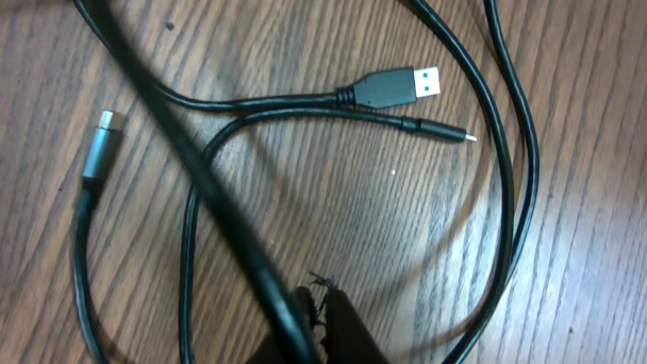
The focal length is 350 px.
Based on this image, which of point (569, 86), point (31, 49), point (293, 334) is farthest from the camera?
point (569, 86)

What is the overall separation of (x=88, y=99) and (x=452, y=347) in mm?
201

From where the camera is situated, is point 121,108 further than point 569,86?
No

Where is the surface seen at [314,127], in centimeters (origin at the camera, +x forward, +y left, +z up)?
(15.8, 0.4, 2.5)

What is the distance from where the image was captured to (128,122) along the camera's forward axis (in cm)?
15.0

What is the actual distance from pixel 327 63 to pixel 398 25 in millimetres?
38

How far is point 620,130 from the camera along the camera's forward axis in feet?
0.566

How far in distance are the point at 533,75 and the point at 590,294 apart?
114mm

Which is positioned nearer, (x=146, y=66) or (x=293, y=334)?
(x=293, y=334)

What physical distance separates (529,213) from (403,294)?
0.239 ft

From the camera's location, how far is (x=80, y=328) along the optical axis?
14.9 centimetres

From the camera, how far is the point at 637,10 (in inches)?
6.78

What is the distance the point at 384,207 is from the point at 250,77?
0.278 ft

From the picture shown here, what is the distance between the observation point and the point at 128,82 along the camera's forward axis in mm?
149

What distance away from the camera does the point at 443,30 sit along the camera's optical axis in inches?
6.27

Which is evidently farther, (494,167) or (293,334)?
(494,167)

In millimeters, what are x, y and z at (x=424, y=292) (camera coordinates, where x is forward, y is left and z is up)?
(164, -48, -52)

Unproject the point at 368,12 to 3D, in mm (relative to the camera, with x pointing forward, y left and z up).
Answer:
(159, -21, 78)

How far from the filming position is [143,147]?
15.0cm

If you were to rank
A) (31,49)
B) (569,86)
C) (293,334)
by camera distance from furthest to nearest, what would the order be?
(569,86) → (31,49) → (293,334)

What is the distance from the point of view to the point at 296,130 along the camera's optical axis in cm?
15.7

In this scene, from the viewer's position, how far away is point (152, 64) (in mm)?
150

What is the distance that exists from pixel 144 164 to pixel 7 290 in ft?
0.255
